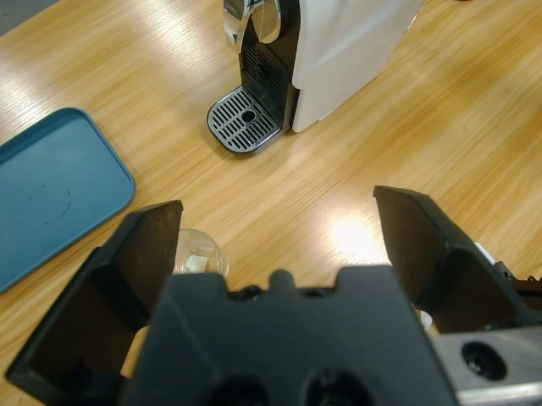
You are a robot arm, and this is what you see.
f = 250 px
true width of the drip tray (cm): 7.2
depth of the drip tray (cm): 33.3
